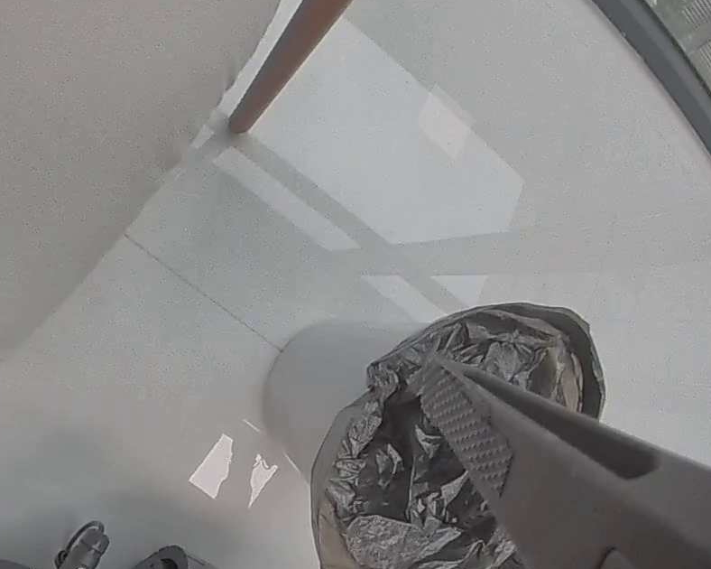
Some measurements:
Question: Which of point (248, 129) and point (602, 71) is the camera farther from? Use a full sentence.
Answer: As for point (248, 129) and point (602, 71), the farther away is point (602, 71).

Question: what depth is point (391, 252) at
Roughly is fine. Use a full sentence.
Answer: From the look of it, point (391, 252) is 0.64 meters from the camera.

Question: Estimate the camera's range to point (165, 331). Roughly is fine. Use a full sentence.
Answer: The z-distance from the camera to point (165, 331) is 0.50 meters.

Question: what depth is point (359, 450) at
Roughly is fine. Use a full sentence.
Answer: Point (359, 450) lies at roughly 0.34 meters from the camera.

Question: Report the depth value at point (348, 294). Roughly is fine. Use a full sentence.
Answer: Point (348, 294) has a depth from the camera of 0.61 meters.

Question: How much distance separates the camera from point (459, 515)? Roughly is fine. Use a full sentence.
Answer: Along the camera's viewing axis, point (459, 515) is 0.41 meters out.

Question: How far are point (165, 331) and point (248, 129) from each other? Roughly is fine. Use a full sentence.
Answer: The Euclidean distance from point (165, 331) to point (248, 129) measures 0.26 meters.

